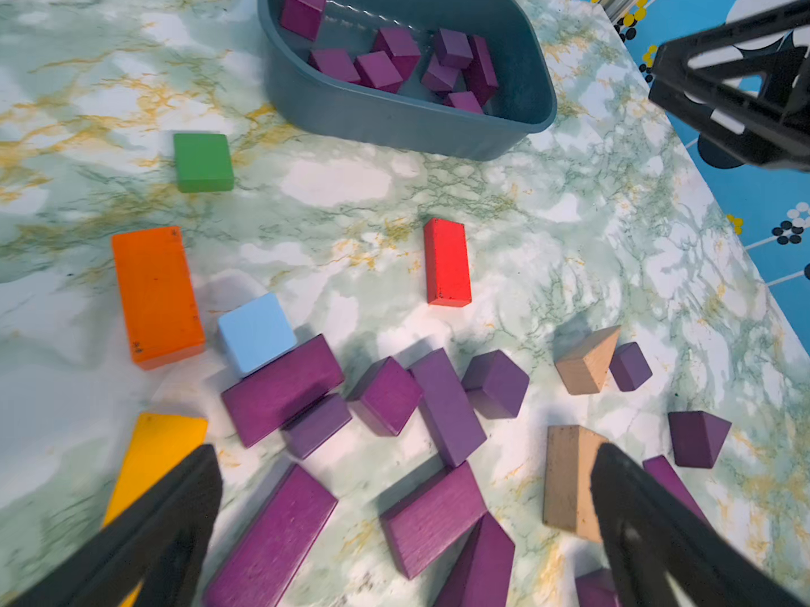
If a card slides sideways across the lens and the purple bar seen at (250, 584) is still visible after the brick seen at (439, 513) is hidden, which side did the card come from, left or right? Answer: Right
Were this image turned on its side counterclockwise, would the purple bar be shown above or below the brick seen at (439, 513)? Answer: Below
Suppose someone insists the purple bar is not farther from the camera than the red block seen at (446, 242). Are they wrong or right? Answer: Right
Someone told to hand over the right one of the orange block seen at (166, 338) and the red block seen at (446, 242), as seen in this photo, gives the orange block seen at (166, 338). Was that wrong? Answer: Yes
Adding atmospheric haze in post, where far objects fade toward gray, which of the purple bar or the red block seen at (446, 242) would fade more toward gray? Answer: The red block
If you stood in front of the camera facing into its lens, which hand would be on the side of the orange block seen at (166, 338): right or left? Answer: Right
